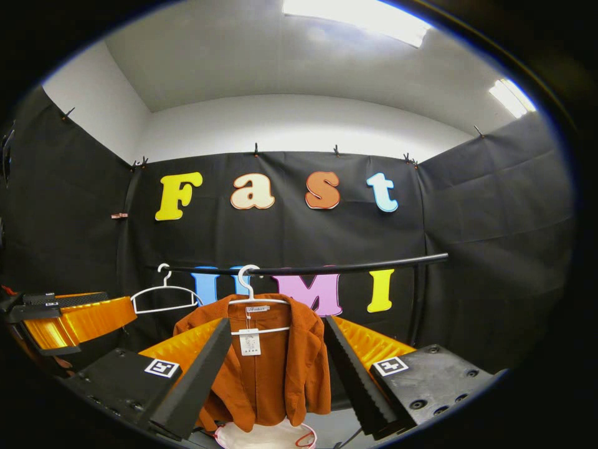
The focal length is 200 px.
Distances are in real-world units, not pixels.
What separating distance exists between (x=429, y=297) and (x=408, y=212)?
587 mm

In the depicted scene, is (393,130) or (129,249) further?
(393,130)

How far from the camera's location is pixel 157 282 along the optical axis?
76.9 cm

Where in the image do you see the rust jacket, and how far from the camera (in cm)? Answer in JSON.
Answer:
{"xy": [275, 365], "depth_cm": 38.7}

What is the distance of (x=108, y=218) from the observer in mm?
682

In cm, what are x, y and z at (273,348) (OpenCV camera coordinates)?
(-5.4, 35.5, 40.7)

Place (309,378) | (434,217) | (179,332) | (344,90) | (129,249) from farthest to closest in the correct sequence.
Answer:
(344,90), (434,217), (129,249), (309,378), (179,332)

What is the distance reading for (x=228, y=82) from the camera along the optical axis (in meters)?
1.424

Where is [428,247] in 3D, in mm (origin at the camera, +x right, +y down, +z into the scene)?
(795, 147, 1020)

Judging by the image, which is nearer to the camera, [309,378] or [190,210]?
[309,378]

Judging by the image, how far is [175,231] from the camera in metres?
0.854

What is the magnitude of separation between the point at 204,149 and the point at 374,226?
55.65 inches

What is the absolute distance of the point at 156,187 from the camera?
0.891 metres

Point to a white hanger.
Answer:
(251, 300)

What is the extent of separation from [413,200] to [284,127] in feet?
4.052

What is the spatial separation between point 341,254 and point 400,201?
549 millimetres

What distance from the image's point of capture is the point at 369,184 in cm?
110.2

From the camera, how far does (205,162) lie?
39.04 inches

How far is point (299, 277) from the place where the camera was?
2.901 ft

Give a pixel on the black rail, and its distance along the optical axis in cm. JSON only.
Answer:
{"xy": [349, 268], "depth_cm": 35.4}
